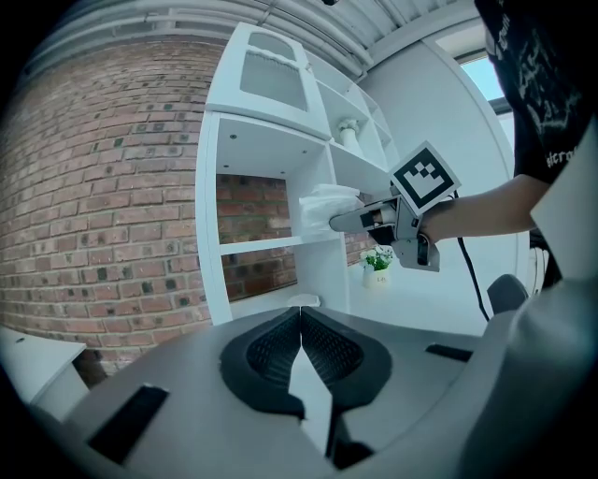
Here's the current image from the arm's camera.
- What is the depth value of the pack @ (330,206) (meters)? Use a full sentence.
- The distance from the camera to the pack @ (330,206) is 0.225 metres.
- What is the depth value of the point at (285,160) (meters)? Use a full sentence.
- The distance from the camera to the point at (285,160) is 0.378 metres.
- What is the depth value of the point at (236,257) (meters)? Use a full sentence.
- The distance from the camera to the point at (236,257) is 0.478 metres.
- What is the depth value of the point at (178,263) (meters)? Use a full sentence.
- The distance from the camera to the point at (178,263) is 0.372 metres.
